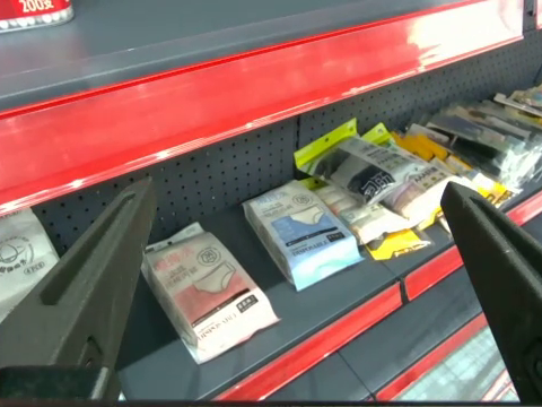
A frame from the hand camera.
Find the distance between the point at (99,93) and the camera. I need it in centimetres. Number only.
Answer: 17.6
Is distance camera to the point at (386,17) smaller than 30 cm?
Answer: Yes
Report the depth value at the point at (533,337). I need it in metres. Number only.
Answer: 0.085
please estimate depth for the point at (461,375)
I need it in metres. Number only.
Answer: 0.960
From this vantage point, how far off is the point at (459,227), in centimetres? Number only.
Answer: 12.2
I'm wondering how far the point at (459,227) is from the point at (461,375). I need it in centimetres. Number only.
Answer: 104.4
